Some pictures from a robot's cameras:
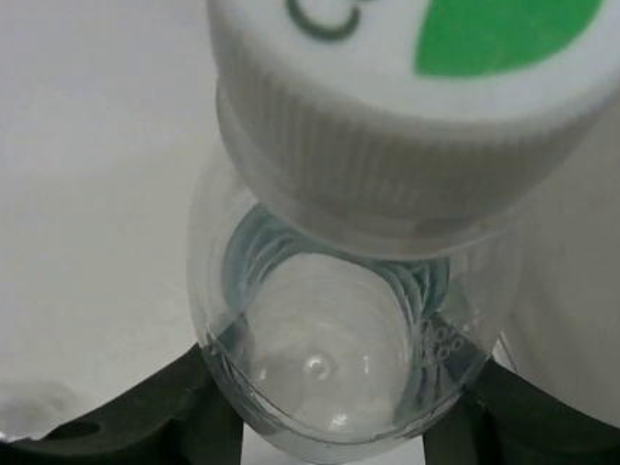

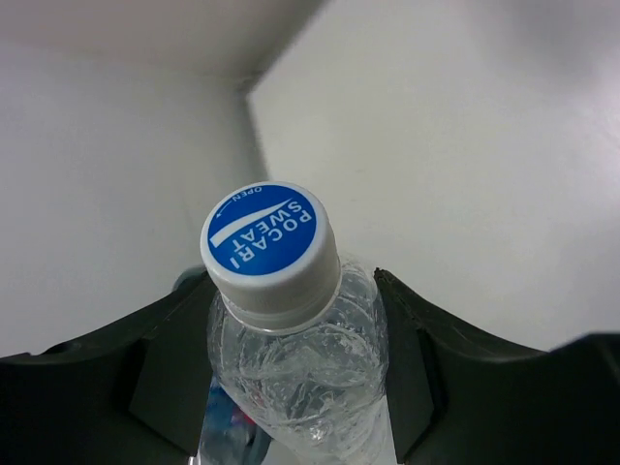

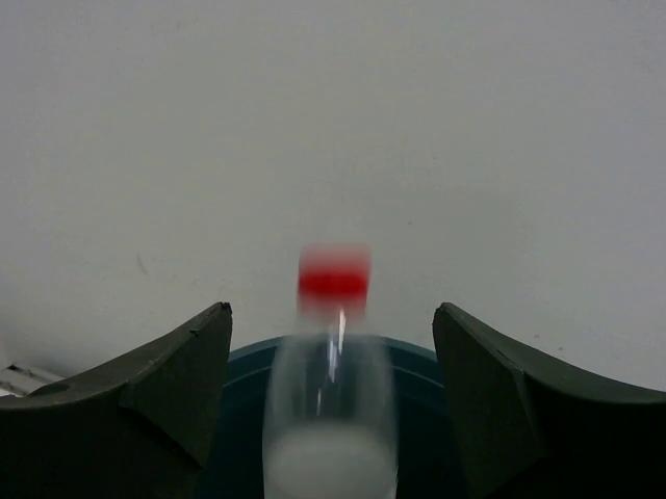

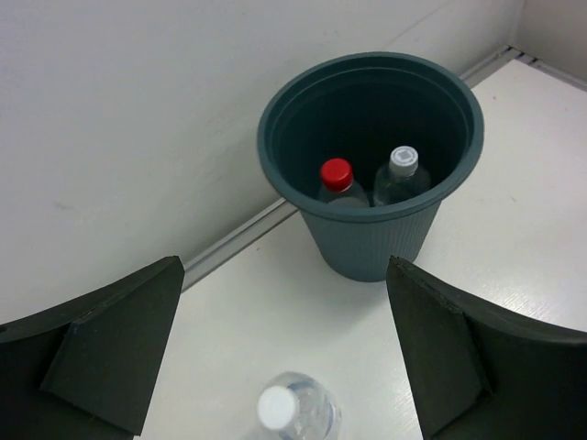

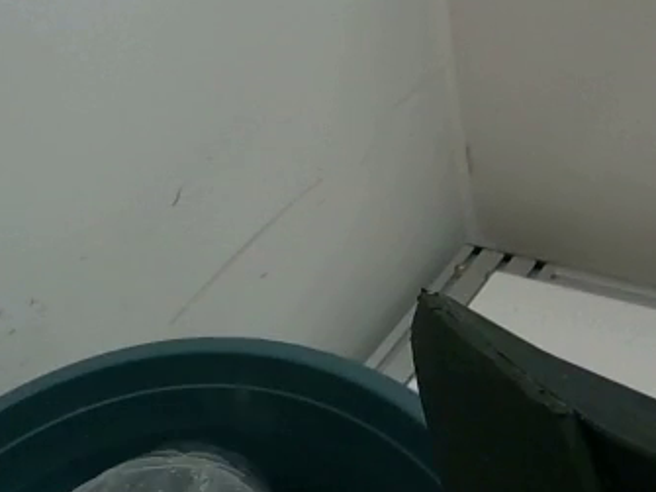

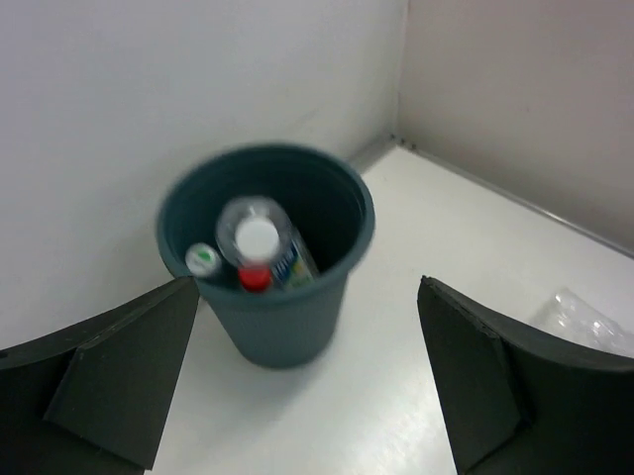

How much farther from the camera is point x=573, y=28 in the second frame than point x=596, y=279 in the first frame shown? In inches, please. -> 2.8 inches.
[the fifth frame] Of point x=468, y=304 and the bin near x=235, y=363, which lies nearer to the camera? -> The bin near x=235, y=363.
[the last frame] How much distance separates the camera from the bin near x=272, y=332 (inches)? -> 17.0 inches.
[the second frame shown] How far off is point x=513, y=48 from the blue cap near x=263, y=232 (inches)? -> 16.9 inches.
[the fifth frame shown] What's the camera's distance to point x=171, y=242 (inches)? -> 18.0 inches.
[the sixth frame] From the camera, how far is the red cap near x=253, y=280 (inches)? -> 14.8 inches.
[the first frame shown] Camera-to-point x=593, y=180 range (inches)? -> 10.8 inches.
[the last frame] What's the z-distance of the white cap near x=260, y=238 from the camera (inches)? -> 11.3 inches.
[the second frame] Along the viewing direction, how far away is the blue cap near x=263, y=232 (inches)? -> 3.7 inches.
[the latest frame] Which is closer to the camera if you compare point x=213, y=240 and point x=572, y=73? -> Point x=213, y=240.
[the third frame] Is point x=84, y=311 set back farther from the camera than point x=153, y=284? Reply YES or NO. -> YES.
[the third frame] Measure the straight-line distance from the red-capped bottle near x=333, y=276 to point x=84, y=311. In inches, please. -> 15.6 inches.
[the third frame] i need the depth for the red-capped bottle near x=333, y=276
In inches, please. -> 14.9 inches.
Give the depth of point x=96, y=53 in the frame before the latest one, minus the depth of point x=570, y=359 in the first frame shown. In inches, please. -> 2.5 inches.
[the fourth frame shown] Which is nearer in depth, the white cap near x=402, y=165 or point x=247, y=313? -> The white cap near x=402, y=165.
